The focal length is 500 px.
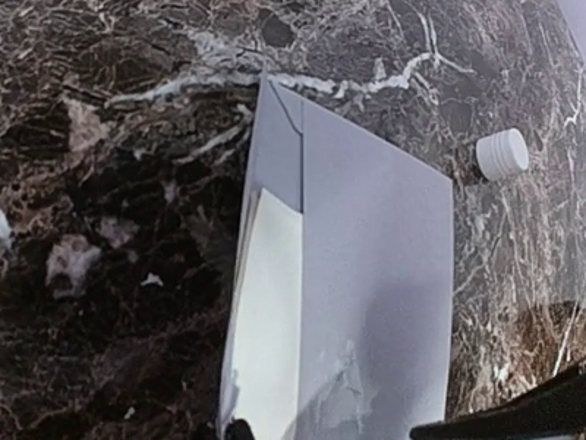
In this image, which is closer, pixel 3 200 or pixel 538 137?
pixel 3 200

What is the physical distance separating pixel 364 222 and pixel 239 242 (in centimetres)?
5.6

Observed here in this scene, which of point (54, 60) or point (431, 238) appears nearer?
point (54, 60)

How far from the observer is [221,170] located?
0.486ft

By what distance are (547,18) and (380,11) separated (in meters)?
0.333

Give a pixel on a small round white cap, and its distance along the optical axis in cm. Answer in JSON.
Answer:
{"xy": [503, 154], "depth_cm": 25.1}

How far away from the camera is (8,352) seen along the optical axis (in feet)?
0.327

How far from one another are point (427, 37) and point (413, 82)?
41 millimetres

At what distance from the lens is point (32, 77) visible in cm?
11.3

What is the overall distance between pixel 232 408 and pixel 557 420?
0.292 feet

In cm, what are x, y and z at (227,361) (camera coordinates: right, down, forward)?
(-1.7, 3.9, 13.6)

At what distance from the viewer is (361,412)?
168mm

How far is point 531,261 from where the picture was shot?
0.290m

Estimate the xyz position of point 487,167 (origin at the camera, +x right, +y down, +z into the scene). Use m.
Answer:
(0.106, -0.026, 0.259)

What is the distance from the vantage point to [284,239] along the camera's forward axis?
157 mm

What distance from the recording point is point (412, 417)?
0.187 metres

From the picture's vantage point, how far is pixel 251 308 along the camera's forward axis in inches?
5.67

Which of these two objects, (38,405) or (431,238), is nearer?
(38,405)
